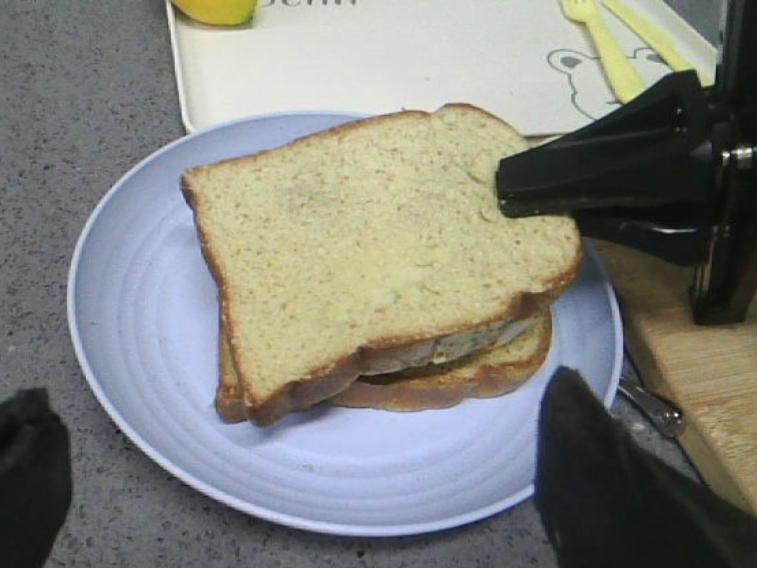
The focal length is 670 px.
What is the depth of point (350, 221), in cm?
26.0
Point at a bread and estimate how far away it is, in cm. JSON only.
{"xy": [361, 249], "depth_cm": 25.2}
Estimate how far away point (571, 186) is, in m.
0.242
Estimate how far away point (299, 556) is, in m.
0.231
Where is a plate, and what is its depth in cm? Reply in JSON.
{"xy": [329, 470], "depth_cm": 24.7}
